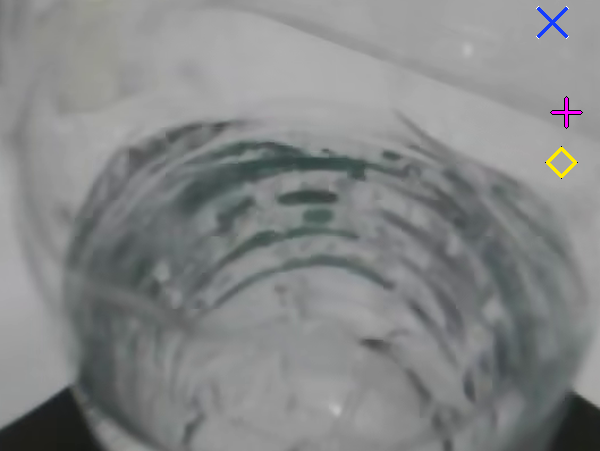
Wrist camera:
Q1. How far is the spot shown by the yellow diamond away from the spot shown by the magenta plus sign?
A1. I get 0.08 m.

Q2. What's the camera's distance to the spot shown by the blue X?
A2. It's roughly 0.45 m from the lens.

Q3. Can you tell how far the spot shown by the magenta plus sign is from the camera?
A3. Looks like 0.47 m.

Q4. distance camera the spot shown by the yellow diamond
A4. It's 0.41 m away.

